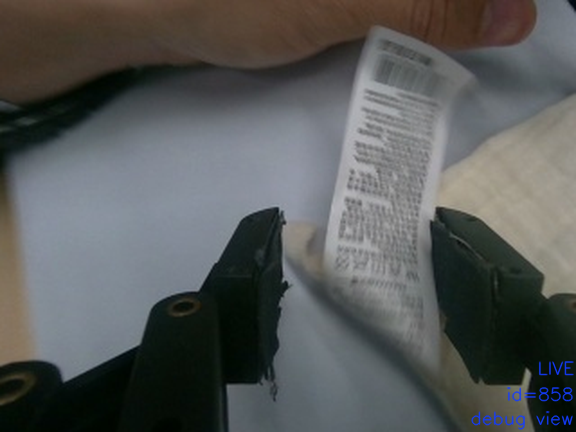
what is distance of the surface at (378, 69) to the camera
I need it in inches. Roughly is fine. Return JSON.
{"value_in": 5}

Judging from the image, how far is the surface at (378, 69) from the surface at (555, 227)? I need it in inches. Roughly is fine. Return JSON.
{"value_in": 3}

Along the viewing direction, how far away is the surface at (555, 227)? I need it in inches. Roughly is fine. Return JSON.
{"value_in": 4}

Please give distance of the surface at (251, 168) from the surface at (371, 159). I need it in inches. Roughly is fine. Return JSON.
{"value_in": 2}

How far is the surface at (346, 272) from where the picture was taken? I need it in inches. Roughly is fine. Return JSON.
{"value_in": 5}

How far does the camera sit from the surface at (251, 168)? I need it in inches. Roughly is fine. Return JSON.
{"value_in": 6}

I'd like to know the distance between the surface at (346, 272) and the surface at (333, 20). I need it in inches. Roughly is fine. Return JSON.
{"value_in": 3}

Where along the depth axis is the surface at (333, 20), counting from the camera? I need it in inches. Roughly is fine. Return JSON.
{"value_in": 5}

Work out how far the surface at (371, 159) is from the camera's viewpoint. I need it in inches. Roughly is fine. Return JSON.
{"value_in": 5}

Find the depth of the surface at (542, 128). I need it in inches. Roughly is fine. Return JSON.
{"value_in": 5}

